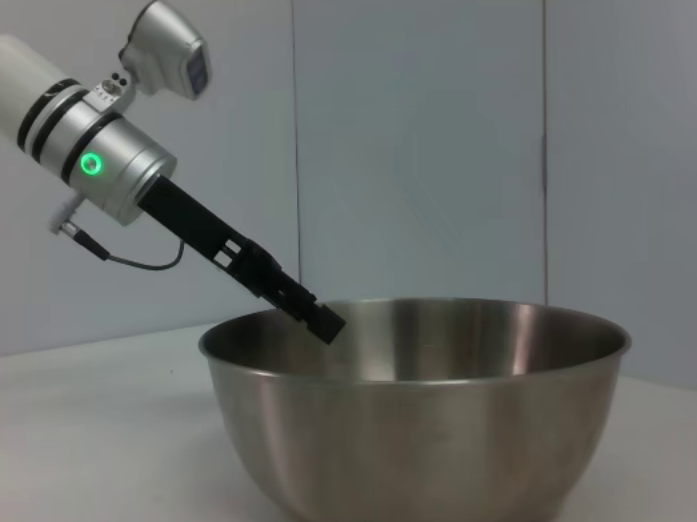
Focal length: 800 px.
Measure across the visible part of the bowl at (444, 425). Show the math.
Physical size ≈ 17.5 cm
Opposite edges: (224, 421), (605, 421)
Size in the image = 605 − 224 = 381 px
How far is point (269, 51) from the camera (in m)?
0.980
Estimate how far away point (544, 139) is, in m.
0.709
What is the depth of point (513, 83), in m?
0.730
